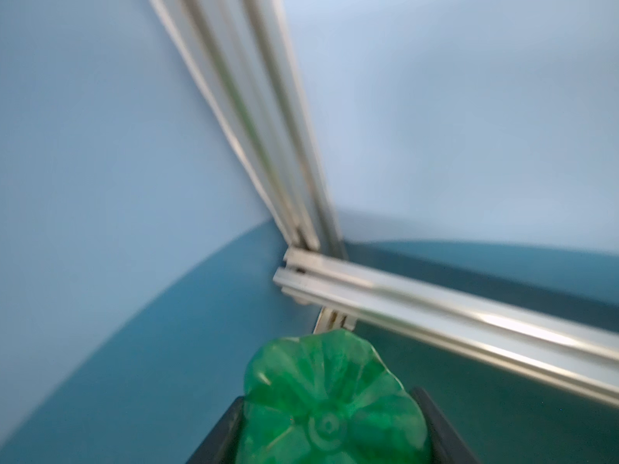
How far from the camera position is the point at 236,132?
128mm

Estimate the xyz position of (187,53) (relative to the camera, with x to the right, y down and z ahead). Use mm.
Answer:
(-45, -61, 104)

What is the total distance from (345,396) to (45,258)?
4.07 inches

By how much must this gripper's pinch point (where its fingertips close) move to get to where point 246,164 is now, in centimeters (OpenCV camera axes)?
(-3.7, -9.1, 5.2)

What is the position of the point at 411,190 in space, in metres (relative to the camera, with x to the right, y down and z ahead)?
(0.059, -0.022, 0.150)

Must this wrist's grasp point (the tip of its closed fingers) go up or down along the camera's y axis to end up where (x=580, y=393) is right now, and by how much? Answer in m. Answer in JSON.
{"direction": "down", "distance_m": 0.031}

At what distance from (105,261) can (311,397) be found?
9.0 cm

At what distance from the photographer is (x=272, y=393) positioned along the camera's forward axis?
0.249ft

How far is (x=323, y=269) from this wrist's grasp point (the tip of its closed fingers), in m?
0.117

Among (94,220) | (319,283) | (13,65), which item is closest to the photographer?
(13,65)

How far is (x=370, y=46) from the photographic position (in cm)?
10.3

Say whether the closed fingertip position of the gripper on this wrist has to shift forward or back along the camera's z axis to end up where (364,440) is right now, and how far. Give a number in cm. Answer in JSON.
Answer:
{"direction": "back", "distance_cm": 2.6}

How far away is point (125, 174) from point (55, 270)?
1.47 inches

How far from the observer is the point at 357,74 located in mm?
113

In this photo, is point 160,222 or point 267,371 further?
point 160,222

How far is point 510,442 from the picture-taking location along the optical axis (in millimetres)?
182

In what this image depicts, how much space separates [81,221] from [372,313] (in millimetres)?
166

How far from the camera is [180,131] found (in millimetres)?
115

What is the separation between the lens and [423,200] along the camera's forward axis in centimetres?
15.1

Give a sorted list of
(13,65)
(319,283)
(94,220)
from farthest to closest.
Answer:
(319,283)
(94,220)
(13,65)

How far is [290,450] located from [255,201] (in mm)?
128

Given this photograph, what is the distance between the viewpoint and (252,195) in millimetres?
163

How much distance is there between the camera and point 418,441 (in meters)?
0.062

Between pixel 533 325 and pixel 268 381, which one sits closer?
pixel 268 381

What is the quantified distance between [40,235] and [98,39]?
5.9 cm

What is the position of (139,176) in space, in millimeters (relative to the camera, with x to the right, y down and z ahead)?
(-65, -19, 106)

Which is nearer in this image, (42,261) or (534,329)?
(42,261)
